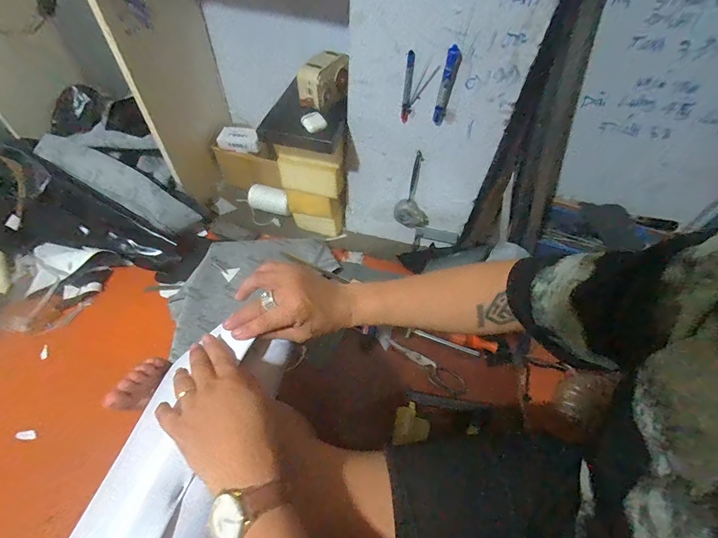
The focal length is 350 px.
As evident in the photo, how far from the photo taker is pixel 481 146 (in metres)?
0.72

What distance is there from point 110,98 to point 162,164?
41.0 centimetres

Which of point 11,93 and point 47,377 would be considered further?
point 11,93

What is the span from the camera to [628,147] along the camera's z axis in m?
0.89

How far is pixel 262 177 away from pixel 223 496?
859 millimetres

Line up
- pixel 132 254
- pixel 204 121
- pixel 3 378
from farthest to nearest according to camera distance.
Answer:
1. pixel 204 121
2. pixel 132 254
3. pixel 3 378

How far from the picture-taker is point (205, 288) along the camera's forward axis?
83.0 centimetres

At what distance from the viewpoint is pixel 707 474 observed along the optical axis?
0.680 ft

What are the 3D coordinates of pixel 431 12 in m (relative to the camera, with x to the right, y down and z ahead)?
(0.118, -0.419, 0.580)

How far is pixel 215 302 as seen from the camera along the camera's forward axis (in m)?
0.81

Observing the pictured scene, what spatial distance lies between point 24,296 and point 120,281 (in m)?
0.21

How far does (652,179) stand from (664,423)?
3.122 ft

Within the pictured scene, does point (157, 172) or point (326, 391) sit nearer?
point (326, 391)

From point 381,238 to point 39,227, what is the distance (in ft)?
2.98

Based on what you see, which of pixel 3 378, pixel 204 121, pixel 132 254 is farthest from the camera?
pixel 204 121

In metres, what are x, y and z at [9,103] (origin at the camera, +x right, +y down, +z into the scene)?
(-0.963, -0.455, 0.955)

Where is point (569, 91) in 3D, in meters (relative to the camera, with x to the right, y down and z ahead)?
(0.433, -0.364, 0.732)

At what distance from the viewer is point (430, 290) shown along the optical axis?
42.7 centimetres

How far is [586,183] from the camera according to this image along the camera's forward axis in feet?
3.13

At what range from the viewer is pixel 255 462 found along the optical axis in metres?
0.30

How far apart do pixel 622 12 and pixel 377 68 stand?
1.669 ft

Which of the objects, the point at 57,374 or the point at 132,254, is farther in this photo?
the point at 132,254

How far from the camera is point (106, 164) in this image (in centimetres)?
87.4
